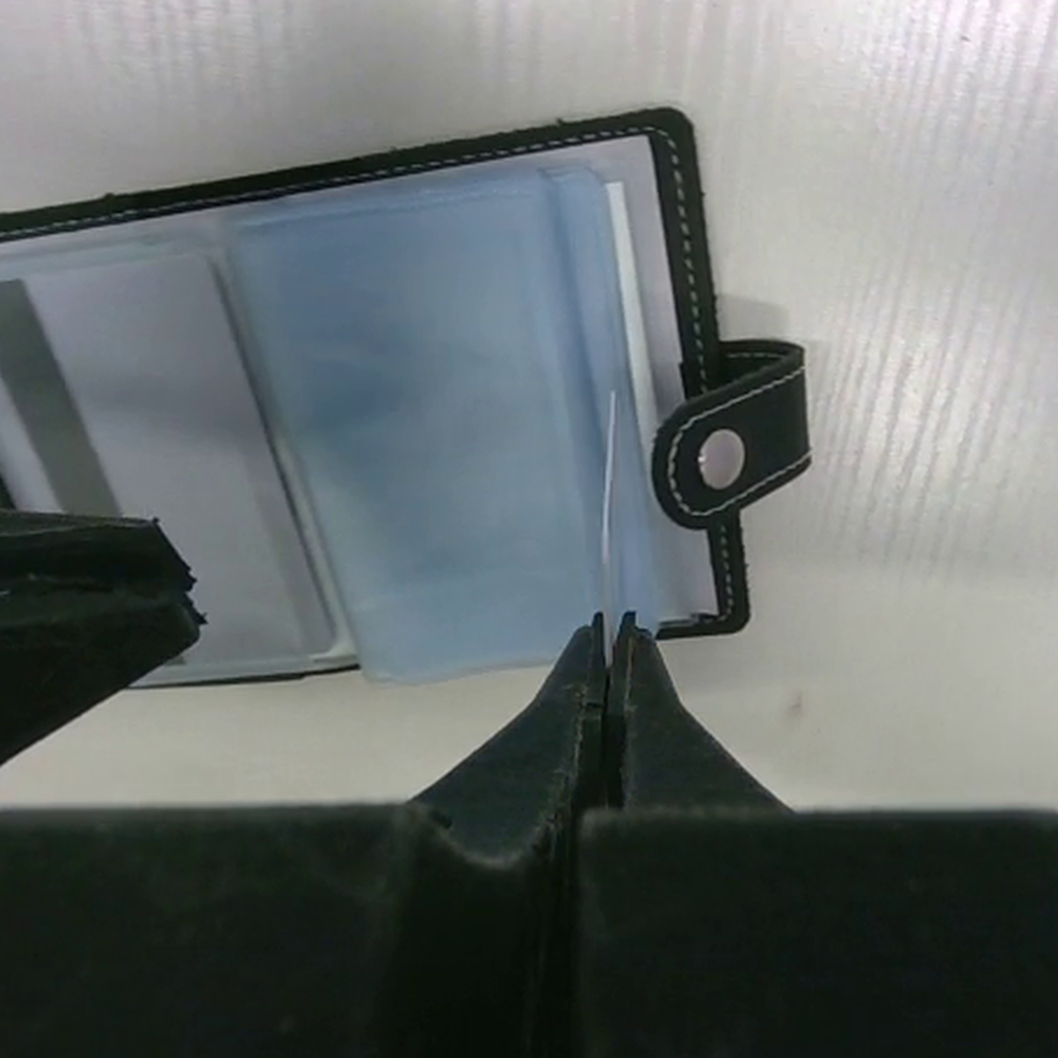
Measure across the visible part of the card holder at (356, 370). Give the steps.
Real span ≈ 10.2 cm
Opposite edges: (330, 164), (412, 678)
Span in pixels = √((412 - 330)² + (678 - 164)²) = 520 px
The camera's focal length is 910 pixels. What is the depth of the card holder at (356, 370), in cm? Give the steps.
Depth = focal length · real span / span in pixels = 910 · 10.2 / 520 = 17.9 cm
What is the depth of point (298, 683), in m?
0.21
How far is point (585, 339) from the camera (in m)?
0.17
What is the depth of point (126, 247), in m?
0.17
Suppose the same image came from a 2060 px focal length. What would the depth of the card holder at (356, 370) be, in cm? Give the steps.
Depth = focal length · real span / span in pixels = 2060 · 10.2 / 520 = 40.4 cm
